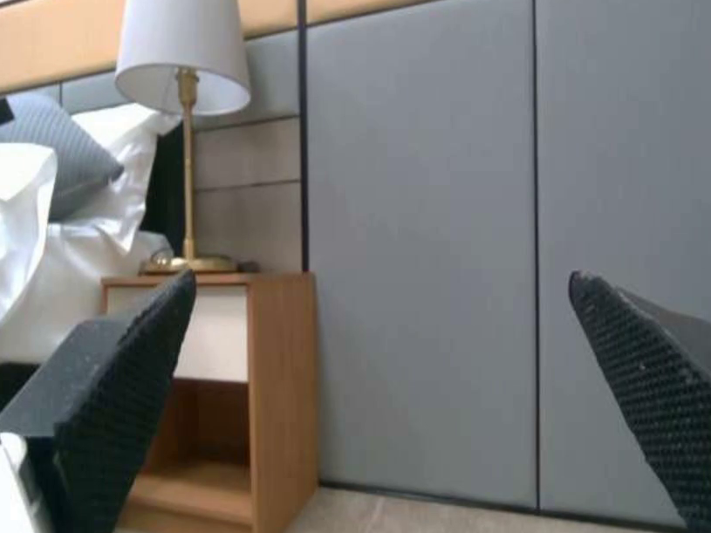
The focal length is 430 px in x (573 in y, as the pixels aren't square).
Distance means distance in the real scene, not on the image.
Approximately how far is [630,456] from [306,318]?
72.3cm

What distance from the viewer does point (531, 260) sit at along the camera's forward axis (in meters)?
0.894

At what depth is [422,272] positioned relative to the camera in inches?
38.49

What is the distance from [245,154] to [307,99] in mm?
210

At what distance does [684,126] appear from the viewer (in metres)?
0.787

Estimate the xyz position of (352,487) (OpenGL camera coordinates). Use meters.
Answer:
(-0.008, -0.418, -1.060)

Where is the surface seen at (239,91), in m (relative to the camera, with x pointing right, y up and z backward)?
(-0.286, 0.323, -1.035)

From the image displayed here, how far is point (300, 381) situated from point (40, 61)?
1.165m

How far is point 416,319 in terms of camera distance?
0.988 meters

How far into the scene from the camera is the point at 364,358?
103.6cm

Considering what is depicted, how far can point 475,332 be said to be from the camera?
941 mm

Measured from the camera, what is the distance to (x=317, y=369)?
1084 millimetres

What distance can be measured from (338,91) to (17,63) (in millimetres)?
1129

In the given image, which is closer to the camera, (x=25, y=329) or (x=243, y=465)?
(x=25, y=329)

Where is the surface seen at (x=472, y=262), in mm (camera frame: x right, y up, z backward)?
(256, 7, -937)

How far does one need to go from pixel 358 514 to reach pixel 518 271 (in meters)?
0.534

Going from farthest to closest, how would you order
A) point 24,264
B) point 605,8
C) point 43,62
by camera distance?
point 43,62
point 605,8
point 24,264

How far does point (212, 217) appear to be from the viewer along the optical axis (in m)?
1.181

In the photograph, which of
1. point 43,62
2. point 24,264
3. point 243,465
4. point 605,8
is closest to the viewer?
point 24,264

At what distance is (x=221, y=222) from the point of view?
46.10 inches

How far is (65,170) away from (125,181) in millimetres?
138

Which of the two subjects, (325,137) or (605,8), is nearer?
(605,8)
